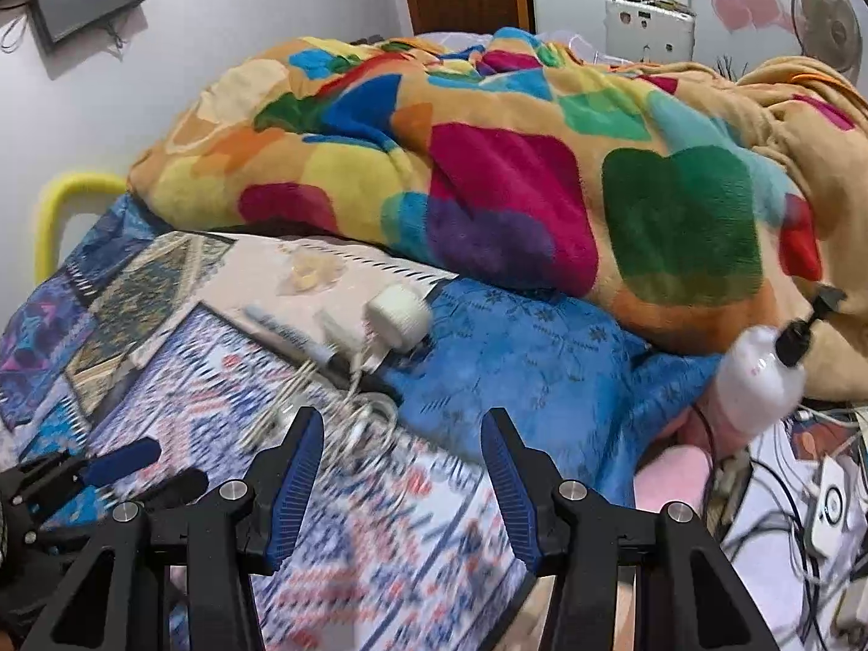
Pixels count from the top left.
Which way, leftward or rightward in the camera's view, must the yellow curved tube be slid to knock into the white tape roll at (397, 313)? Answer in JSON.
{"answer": "rightward"}
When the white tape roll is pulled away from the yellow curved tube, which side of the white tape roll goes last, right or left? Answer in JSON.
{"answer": "left"}
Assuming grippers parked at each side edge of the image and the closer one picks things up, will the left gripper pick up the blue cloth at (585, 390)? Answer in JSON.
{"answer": "no"}
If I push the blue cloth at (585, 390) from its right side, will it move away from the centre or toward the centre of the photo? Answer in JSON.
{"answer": "toward the centre"}
